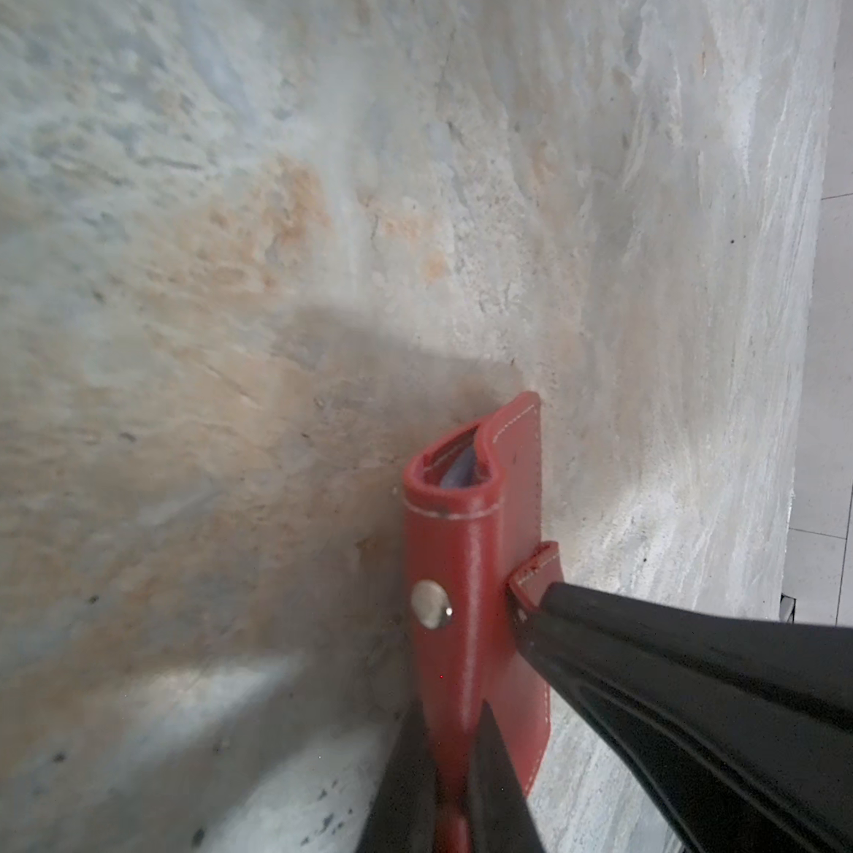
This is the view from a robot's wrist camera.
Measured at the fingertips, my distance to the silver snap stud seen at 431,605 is 0.031 m.
